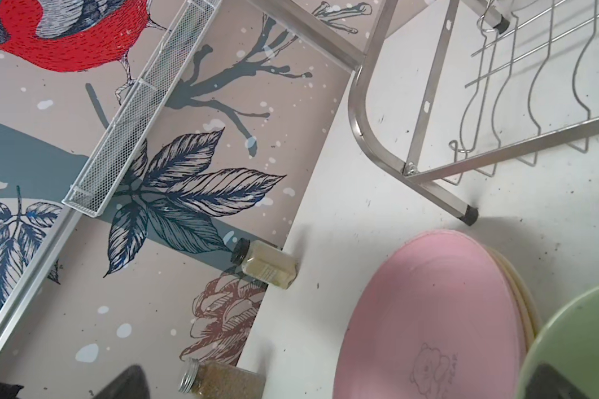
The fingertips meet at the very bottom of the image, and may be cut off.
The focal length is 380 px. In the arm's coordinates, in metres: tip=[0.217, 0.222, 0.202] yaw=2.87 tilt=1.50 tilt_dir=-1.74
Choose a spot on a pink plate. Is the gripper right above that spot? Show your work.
Pink plate: at (433, 346)
Where the gripper would land: below the picture
Error right in the picture ≈ -0.097 m
Error up in the picture ≈ 0.122 m
Picture right, in the arm's axes = (cos(yaw), sin(yaw)) = (cos(2.87), sin(2.87)) = (-0.963, 0.268)
Picture up, in the arm's axes = (-sin(yaw), cos(yaw)) = (-0.268, -0.963)
Move = error right × picture right + error up × picture up = -0.097 × (-0.963, 0.268) + 0.122 × (-0.268, -0.963) = (0.061, -0.143) m
Target = tip + move = (0.217, 0.222) + (0.061, -0.143) = (0.278, 0.079) m
Distance to move = √(0.061² + (-0.143)²) = 0.155 m
Lined up (within 0.02 m)? 0.155 ≥ 0.02, so no
